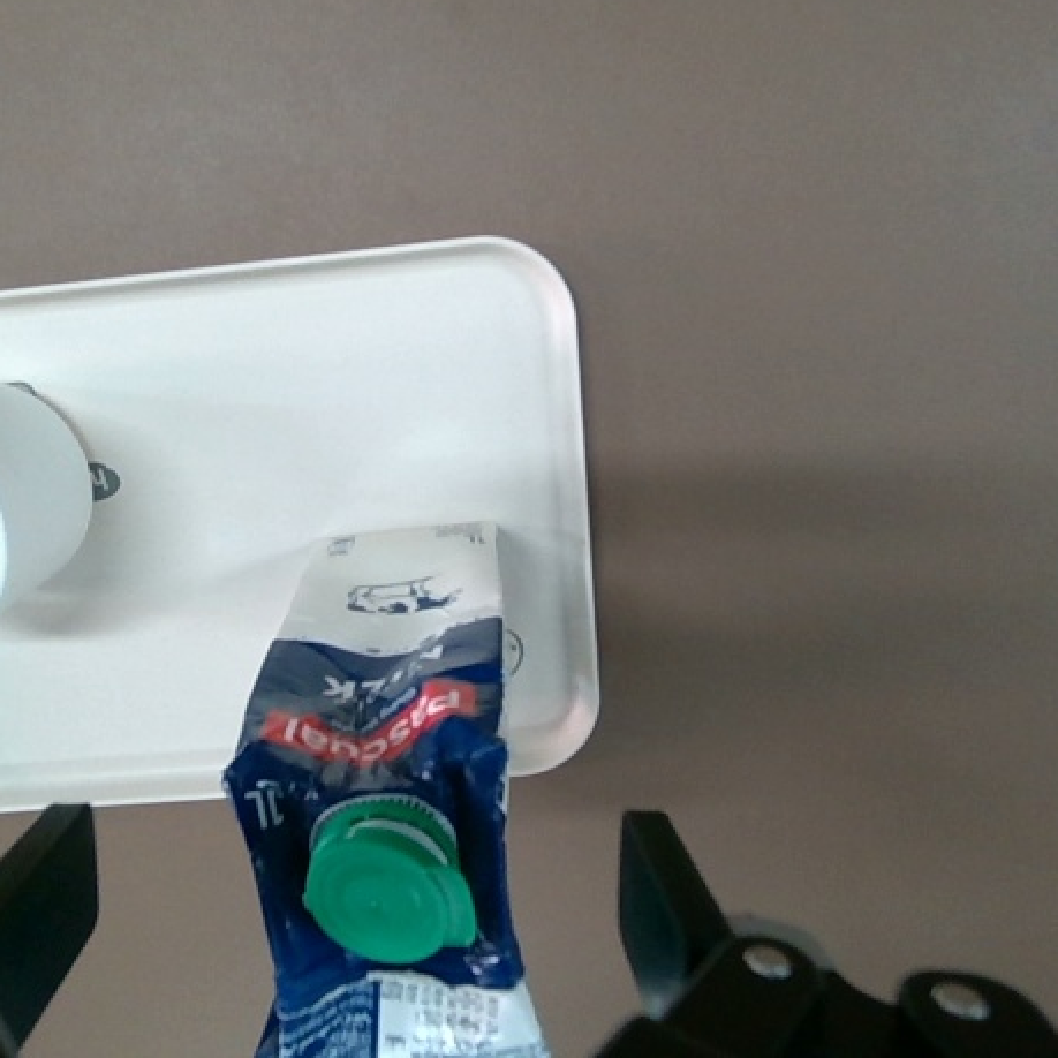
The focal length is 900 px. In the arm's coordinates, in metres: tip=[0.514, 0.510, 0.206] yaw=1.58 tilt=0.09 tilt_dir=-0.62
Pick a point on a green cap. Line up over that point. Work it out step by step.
Green cap: at (386, 895)
Where the gripper would land: (382, 753)
Error right in the picture ≈ 0.003 m
Error up in the picture ≈ -0.019 m
Picture right, in the arm's axes = (cos(yaw), sin(yaw)) = (cos(1.58), sin(1.58)) = (-0.009, 1.000)
Picture up, in the arm's axes = (-sin(yaw), cos(yaw)) = (-1.000, -0.009)
Move = error right × picture right + error up × picture up = 0.003 × (-0.009, 1.000) + (-0.019) × (-1.000, -0.009) = (0.019, 0.003) m
Target = tip + move = (0.514, 0.510) + (0.019, 0.003) = (0.533, 0.513) m
Length of the move = √(0.019² + 0.003²) = 0.019 m
Lined up before moving (within 0.02 m)? 0.019 < 0.02, so yes
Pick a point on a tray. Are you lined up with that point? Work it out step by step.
Tray: at (263, 411)
Where the gripper would land: (382, 753)
Error right in the picture ≈ -0.062 m
Error up in the picture ≈ 0.061 m
Picture right, in the arm's axes = (cos(yaw), sin(yaw)) = (cos(1.58), sin(1.58)) = (-0.009, 1.000)
Picture up, in the arm's axes = (-sin(yaw), cos(yaw)) = (-1.000, -0.009)
Move = error right × picture right + error up × picture up = -0.062 × (-0.009, 1.000) + 0.061 × (-1.000, -0.009) = (-0.060, -0.063) m
Target = tip + move = (0.514, 0.510) + (-0.060, -0.063) = (0.454, 0.447) m
Length of the move = √((-0.060)² + (-0.063)²) = 0.087 m
Lined up (within 0.02 m)? 0.087 ≥ 0.02, so no
